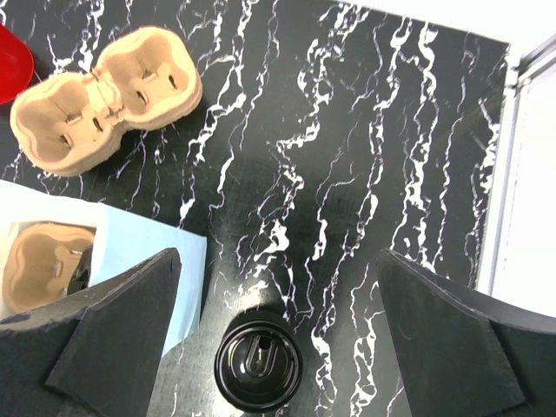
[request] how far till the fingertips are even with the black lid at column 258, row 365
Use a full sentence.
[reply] In the gripper's forward direction, the gap from the tips to the black lid at column 258, row 365 measures 2.3 centimetres.
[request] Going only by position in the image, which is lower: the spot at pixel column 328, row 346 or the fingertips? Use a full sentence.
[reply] In the image, the spot at pixel column 328, row 346 appears lower than the fingertips.
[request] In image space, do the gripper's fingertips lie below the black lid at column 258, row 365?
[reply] No.
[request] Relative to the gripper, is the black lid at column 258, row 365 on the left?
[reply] yes
